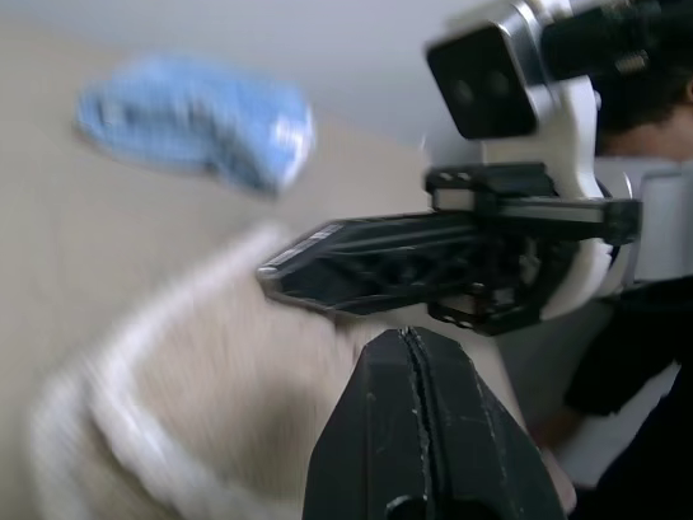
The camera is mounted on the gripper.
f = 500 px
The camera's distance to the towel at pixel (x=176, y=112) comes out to 13.1 in.
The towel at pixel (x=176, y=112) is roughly 3.1 in across.
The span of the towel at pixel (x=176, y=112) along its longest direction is 5.9 in.
